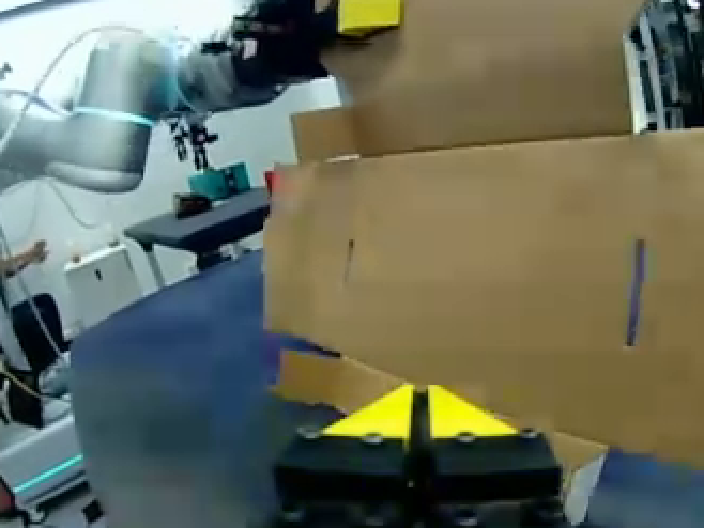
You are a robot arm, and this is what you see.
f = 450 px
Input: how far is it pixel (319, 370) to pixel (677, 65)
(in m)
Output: I get 2.900 m.
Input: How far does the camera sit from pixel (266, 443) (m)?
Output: Around 0.298 m.
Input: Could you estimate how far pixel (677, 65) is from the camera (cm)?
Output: Its depth is about 200.6 cm.
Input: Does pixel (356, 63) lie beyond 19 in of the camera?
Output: no
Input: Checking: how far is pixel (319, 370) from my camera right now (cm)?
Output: 32.0 cm from the camera.
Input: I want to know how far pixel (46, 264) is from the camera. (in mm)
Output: It's 2544 mm away.
